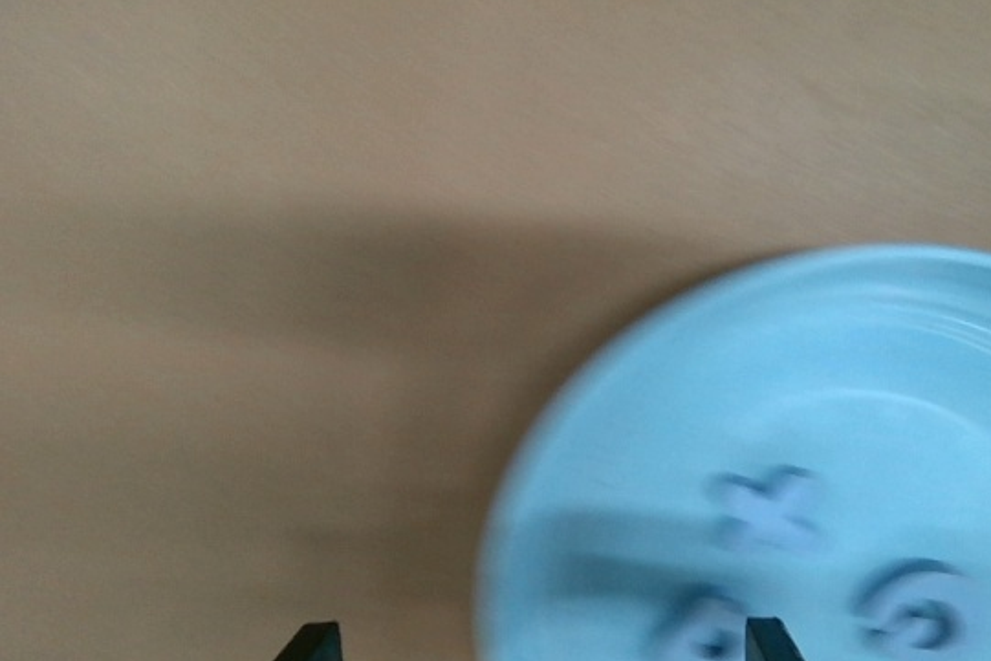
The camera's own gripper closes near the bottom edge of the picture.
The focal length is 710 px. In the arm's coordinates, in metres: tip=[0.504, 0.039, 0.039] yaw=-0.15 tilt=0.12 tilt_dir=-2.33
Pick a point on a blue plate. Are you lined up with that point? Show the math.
Blue plate: pixel (892, 449)
Going straight down, the gripper lands at: (556, 578)
Gap right in the image ≈ 0.091 m
Gap up in the image ≈ 0.034 m
Image right, in the arm's axes = (cos(yaw), sin(yaw)) = (cos(-0.15), sin(-0.15)) = (0.989, -0.149)
Image up, in the arm's axes = (-sin(yaw), cos(yaw)) = (0.149, 0.989)
Move = gap right × image right + gap up × image up = 0.091 × (0.989, -0.149) + 0.034 × (0.149, 0.989) = (0.095, 0.020) m
Target = tip + move = (0.504, 0.039) + (0.095, 0.020) = (0.599, 0.059) m
Distance to move = √(0.095² + 0.020²) = 0.097 m
Lined up (within 0.02 m)? 0.097 ≥ 0.02, so no
